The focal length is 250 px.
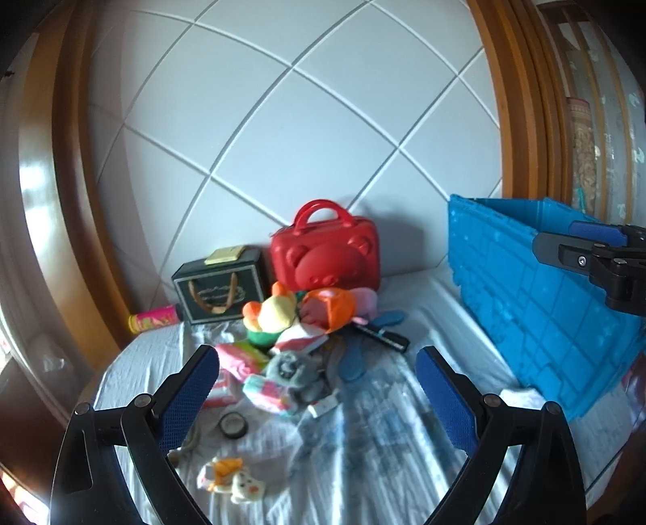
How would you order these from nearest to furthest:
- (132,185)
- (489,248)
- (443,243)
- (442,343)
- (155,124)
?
(489,248) < (442,343) < (155,124) < (132,185) < (443,243)

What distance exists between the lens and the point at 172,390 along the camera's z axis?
0.072m

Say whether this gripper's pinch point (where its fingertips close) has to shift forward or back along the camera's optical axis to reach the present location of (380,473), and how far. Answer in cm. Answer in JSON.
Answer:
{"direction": "forward", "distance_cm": 15.3}

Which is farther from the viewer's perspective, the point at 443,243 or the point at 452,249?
the point at 443,243

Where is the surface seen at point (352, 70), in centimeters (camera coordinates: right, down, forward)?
(10.2, -62.3, 56.2)

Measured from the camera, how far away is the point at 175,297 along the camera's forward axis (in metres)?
0.813

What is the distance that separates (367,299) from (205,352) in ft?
1.660

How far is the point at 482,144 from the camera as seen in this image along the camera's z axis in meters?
0.686

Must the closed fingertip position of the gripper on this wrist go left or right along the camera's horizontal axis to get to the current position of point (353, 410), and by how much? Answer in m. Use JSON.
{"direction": "right", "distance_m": 0.063}

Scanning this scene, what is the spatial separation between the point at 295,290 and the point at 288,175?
13.22 inches

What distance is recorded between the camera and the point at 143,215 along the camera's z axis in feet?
2.203

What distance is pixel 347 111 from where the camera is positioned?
62.2 cm

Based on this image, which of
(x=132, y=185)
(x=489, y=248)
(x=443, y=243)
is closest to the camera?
(x=489, y=248)

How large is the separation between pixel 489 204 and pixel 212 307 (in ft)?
2.799

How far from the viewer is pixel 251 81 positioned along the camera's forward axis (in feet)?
1.799

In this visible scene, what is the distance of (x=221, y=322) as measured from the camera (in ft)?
2.337

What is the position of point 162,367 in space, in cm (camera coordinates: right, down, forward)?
(-42.9, 25.0, 55.1)

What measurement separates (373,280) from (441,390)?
0.625 metres

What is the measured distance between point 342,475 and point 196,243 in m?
0.752

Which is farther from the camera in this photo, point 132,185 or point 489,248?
point 132,185

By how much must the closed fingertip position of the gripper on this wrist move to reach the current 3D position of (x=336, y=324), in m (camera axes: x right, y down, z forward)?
(0.038, 0.068, 0.393)

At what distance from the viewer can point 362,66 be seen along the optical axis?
556 millimetres

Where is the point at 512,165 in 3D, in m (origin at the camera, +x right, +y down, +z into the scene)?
(0.692, -0.392, 0.619)

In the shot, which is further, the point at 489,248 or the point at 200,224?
the point at 200,224

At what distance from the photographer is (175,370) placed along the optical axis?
0.541 meters

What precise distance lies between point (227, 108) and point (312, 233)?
0.463 meters

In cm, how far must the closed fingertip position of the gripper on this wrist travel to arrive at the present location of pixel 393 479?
32.7
